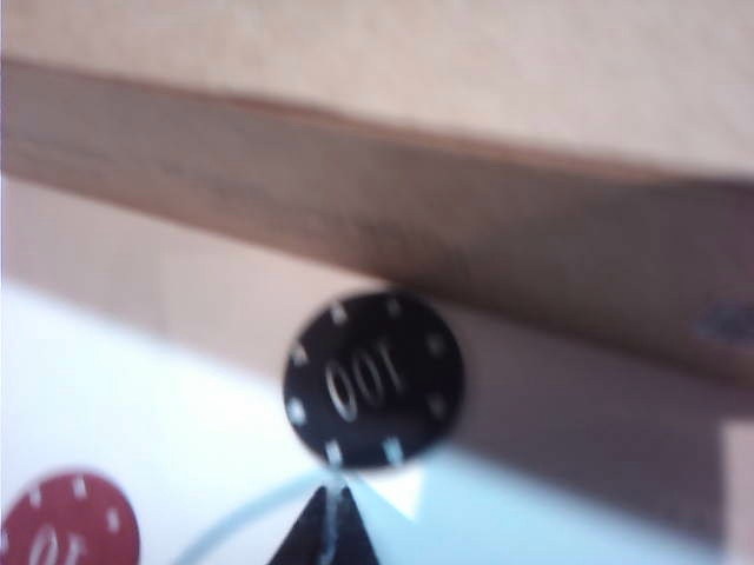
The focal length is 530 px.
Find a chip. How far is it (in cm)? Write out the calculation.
Location: (374, 378)
Edge pixels: (284, 380), (464, 380)
Apparent size = 464 - 284 = 180 px
Physical size ~ 3.8 cm
Distance = focal length * physical size / apparent size = 530 * 3.8 / 180 = 11.2 cm
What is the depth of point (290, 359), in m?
0.116
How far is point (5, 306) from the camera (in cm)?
14.3
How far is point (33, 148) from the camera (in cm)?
11.0
